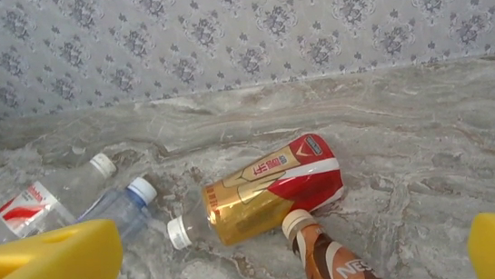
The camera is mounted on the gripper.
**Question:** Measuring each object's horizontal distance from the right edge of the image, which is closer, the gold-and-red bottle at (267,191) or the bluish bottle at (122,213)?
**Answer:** the gold-and-red bottle

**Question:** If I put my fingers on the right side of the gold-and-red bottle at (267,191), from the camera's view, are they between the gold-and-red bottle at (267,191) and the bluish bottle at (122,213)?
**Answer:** no

